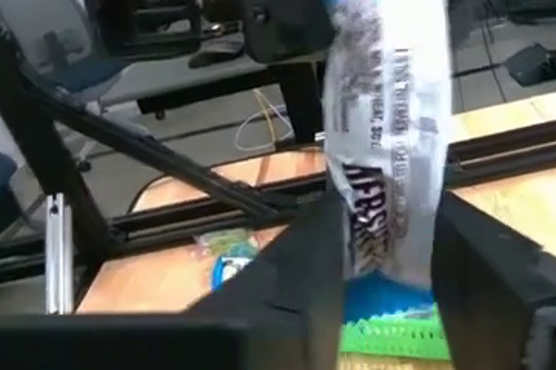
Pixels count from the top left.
For the jaws to reach the blue-and-white candy bar near (379, 139), they need to travel 0.1 inches to the left, 0.7 inches up and 0.2 inches back.
